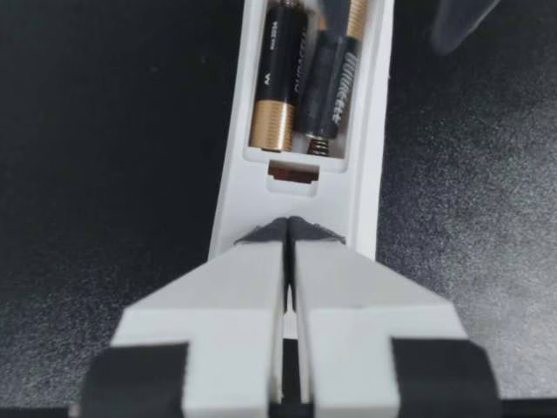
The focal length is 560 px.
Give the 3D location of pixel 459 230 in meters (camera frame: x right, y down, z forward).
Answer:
(0.068, 0.010, 0.232)

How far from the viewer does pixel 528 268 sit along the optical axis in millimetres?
232

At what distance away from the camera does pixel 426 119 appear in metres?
0.23

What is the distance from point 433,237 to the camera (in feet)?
0.76

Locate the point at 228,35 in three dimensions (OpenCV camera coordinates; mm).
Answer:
(-27, -70, 226)

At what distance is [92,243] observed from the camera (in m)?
0.23

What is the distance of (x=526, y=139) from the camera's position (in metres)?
0.23

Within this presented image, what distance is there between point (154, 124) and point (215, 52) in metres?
0.04

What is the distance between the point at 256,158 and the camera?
192 mm

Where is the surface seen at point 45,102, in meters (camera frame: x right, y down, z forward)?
(-0.102, -0.042, 0.227)

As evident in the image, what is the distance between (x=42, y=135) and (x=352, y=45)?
0.431 ft

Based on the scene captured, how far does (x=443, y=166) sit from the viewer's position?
232 millimetres

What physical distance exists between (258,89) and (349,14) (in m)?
0.04

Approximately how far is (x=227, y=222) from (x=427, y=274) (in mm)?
90

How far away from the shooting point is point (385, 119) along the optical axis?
23.2cm

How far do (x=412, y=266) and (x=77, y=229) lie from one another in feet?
0.46

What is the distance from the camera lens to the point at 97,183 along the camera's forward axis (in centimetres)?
22.7

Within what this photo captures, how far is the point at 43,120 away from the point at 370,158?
134 mm
